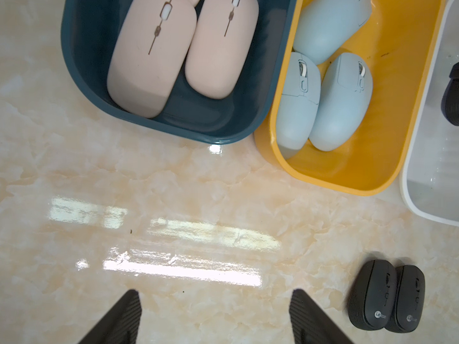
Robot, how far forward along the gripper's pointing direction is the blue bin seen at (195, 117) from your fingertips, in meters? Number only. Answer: 0.178
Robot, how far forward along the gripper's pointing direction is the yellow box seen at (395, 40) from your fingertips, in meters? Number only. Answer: 0.240
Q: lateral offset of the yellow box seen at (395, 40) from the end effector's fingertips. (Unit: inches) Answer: right by 8.5
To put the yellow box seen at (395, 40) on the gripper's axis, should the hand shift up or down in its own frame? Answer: up
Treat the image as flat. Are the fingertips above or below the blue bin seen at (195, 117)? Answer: below
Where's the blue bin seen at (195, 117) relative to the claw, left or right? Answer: left
